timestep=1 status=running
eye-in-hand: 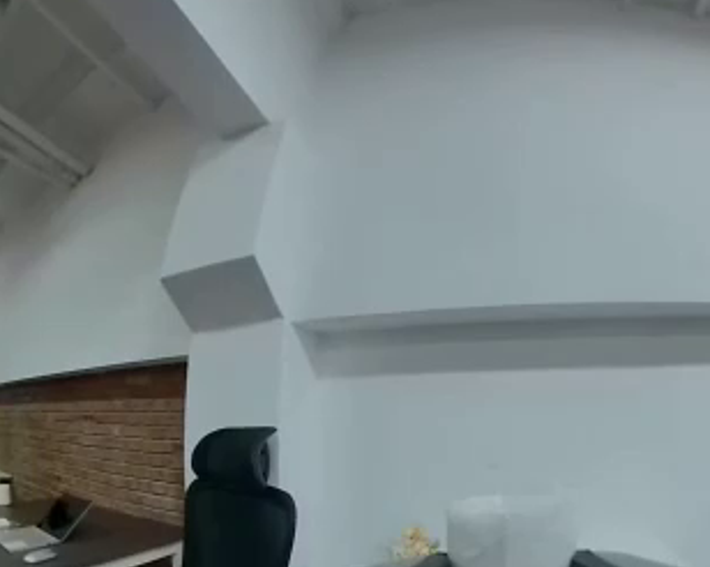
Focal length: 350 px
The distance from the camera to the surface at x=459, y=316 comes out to 954 millimeters.
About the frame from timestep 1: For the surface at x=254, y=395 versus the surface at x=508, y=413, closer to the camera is the surface at x=508, y=413.
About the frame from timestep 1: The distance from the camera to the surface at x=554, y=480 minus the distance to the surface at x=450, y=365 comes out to -258 millimeters.
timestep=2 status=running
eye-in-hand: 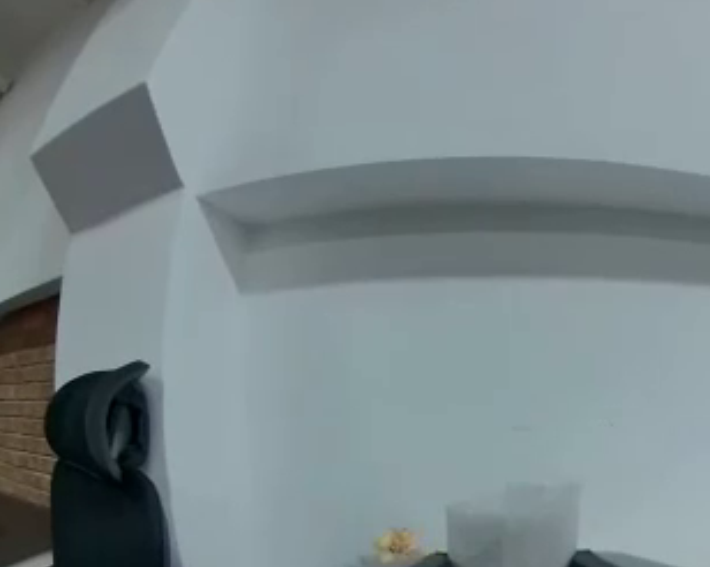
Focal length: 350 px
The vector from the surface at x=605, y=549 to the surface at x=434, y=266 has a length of 640 millimeters.
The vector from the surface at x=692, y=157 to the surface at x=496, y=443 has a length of 612 millimeters.
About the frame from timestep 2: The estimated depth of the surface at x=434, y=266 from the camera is 655 millimeters.
